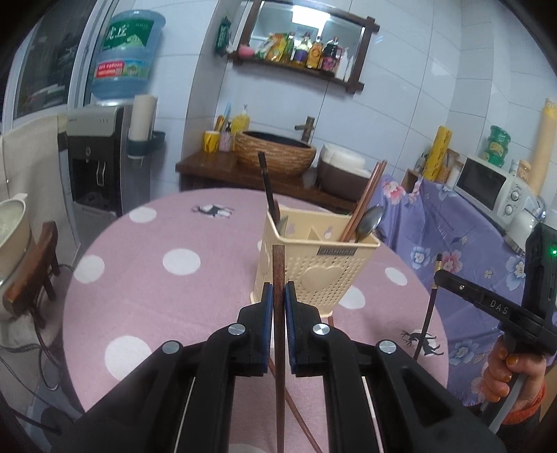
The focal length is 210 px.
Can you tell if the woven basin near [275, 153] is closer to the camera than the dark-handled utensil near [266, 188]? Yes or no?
No.

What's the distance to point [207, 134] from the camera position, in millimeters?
~985mm.

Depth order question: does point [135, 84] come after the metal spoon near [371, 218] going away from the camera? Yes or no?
Yes.

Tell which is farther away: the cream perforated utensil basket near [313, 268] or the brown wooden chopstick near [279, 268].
The cream perforated utensil basket.

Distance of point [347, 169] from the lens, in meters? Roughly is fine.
~0.77m.

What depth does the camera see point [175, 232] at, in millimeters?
~415mm.

